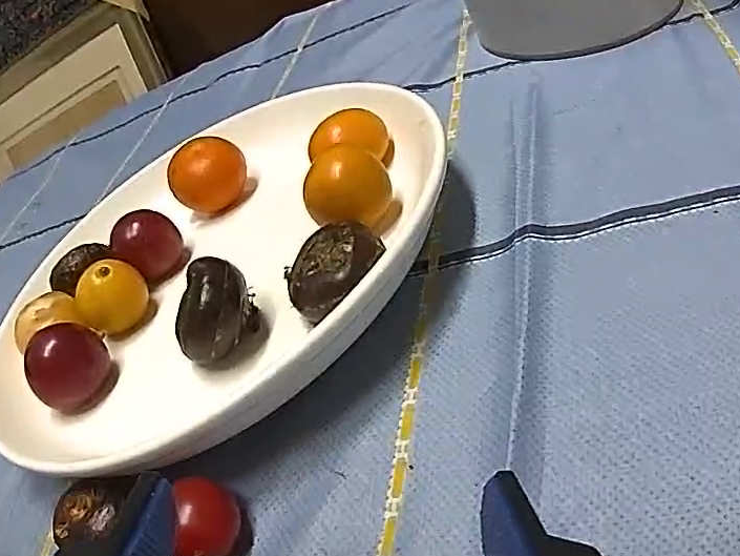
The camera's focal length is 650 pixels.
<question>Sweeping the orange fruit seen at 346,185 farther from the red fruit seen at 207,513: fingers go on which side of the orange fruit seen at 346,185, right or left, in the camera view?</question>
<answer>left</answer>
<question>If the orange fruit seen at 346,185 and the red fruit seen at 207,513 traded places in a tray, with the red fruit seen at 207,513 moving to where the orange fruit seen at 346,185 is, which way in the image would the red fruit seen at 207,513 move, left or right?</question>
<answer>right</answer>
